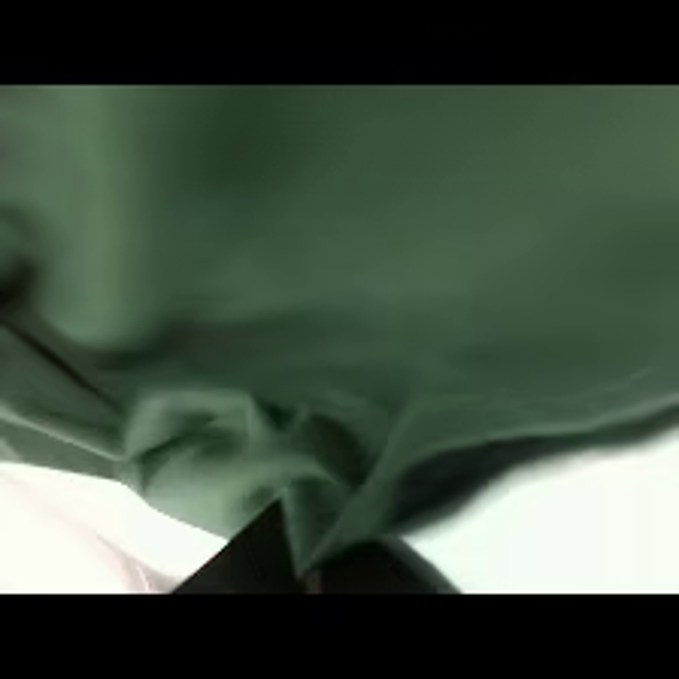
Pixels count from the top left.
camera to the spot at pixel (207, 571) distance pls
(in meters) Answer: 0.14 meters
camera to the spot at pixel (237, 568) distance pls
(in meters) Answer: 0.14 meters
